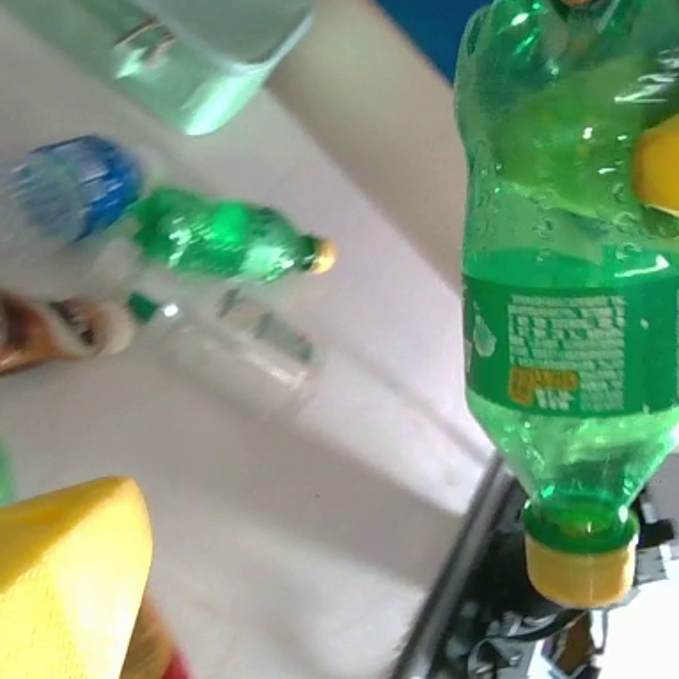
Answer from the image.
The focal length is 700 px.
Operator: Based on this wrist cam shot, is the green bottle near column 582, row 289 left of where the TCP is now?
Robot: No
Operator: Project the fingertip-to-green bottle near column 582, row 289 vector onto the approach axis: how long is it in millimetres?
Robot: Around 72 millimetres
